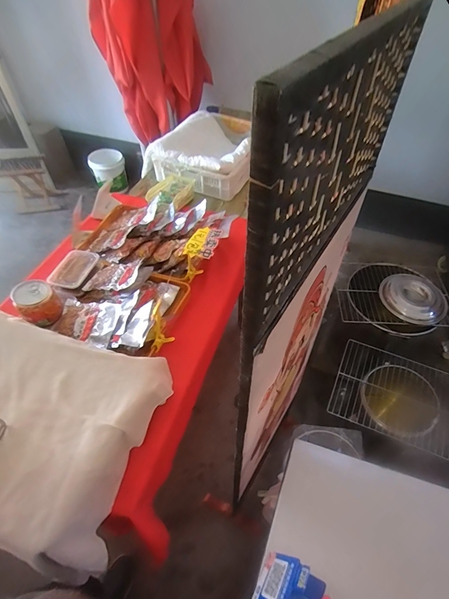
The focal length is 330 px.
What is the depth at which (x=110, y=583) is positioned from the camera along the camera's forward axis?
3.754ft

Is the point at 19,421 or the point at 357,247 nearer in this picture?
the point at 19,421

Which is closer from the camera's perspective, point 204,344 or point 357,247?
point 204,344

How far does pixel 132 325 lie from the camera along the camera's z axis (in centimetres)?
101.5

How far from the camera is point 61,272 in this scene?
3.901ft

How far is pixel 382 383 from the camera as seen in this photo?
136.6 cm

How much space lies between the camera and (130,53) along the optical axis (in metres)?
1.941

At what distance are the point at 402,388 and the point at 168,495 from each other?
1.166 m

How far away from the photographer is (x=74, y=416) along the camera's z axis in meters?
0.777

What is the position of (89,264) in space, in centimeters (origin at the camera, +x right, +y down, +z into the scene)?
(-45.4, -10.5, 119.9)

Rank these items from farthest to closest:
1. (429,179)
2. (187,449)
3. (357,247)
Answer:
1. (357,247)
2. (429,179)
3. (187,449)

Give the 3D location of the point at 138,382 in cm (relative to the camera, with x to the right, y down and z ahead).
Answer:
(-20.9, 21.2, 82.2)

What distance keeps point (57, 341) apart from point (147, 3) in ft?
5.633

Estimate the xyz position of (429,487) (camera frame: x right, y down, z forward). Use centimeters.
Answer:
(46.2, 42.5, 66.0)

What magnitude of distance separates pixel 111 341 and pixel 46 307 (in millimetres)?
221

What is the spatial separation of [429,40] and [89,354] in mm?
2174

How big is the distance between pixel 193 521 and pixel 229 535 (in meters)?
0.184

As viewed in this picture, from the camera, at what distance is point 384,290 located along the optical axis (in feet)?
5.066

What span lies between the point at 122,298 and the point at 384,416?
1.329 meters

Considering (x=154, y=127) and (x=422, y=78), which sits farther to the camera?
(x=154, y=127)

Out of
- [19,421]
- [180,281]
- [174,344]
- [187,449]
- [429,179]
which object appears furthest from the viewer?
[429,179]

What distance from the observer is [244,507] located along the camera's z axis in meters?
1.256

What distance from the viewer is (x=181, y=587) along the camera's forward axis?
1.144 metres
